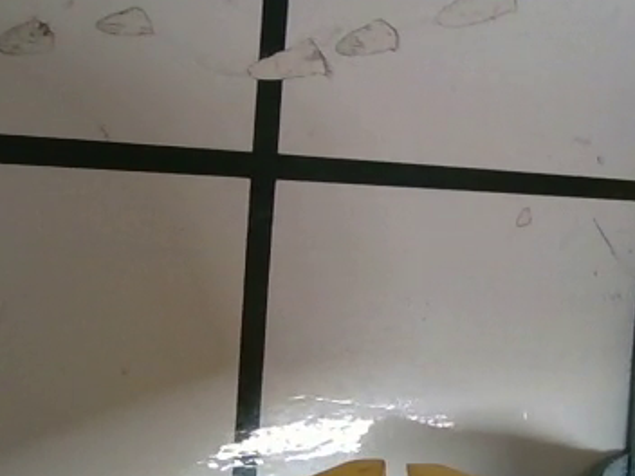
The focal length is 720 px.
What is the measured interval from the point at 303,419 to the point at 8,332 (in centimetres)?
4.7

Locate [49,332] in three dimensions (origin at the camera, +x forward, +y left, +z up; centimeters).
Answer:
(10.5, 3.8, -1.3)

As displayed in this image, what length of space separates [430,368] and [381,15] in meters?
0.06

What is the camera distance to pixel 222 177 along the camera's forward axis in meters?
0.11

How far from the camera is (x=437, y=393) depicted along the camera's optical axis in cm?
12.6

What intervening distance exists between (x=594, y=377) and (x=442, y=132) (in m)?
0.06

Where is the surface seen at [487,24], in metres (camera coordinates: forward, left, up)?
(0.117, -0.029, 0.036)

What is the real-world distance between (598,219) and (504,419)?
0.04 meters

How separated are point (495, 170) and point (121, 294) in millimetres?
64

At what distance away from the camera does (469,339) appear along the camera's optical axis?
0.13 meters

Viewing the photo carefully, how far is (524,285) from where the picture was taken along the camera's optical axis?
0.13 m

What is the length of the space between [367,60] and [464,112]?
19mm

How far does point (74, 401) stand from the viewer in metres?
0.11

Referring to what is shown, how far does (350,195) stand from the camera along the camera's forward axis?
115 mm

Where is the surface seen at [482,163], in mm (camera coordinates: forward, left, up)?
(121, -29, 13)

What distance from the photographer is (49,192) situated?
10.2 cm

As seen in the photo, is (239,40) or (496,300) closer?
(239,40)

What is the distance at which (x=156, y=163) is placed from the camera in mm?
106

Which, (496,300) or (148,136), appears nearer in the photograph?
(148,136)

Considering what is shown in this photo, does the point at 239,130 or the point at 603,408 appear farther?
the point at 603,408

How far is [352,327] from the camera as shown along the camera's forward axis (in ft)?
0.39
